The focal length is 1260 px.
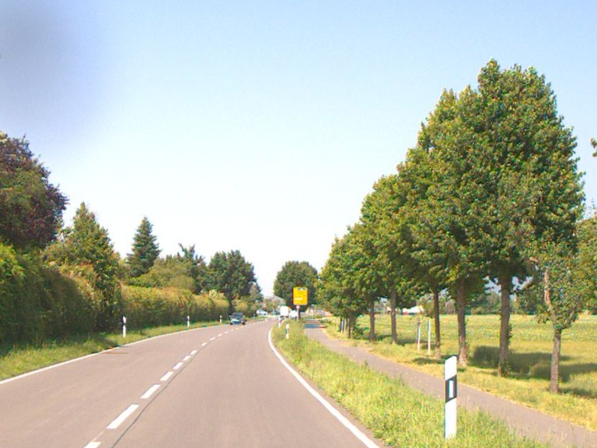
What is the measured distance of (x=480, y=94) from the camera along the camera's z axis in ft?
155

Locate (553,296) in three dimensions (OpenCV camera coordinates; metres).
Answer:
(8.11, 2.22, 40.36)

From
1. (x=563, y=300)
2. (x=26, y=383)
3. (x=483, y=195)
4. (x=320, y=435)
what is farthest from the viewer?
(x=483, y=195)

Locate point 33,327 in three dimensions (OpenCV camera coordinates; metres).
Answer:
(-9.55, 3.52, 44.87)

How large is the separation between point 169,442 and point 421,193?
41.8 metres

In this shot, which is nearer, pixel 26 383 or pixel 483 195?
pixel 26 383

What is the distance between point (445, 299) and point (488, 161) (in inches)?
661

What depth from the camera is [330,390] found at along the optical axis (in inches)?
979

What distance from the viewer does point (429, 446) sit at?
43.8 ft

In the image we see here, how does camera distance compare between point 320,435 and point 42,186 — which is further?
point 42,186

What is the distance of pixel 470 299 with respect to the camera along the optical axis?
56357mm

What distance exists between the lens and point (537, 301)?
41602mm

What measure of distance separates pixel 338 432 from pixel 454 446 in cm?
405

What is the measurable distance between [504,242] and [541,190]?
2.29m

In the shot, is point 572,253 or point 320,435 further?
point 572,253

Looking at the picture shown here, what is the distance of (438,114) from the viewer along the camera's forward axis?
56.5 meters

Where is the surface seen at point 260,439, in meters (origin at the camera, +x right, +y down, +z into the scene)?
(-0.47, 2.54, 15.42)

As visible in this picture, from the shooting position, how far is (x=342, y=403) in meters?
21.9

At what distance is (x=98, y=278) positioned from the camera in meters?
68.1

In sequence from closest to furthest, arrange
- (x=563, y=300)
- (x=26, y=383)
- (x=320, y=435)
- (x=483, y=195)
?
(x=320, y=435), (x=26, y=383), (x=563, y=300), (x=483, y=195)

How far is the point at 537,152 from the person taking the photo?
153 feet

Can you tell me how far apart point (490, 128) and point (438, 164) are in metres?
6.88

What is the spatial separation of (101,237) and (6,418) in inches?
2000
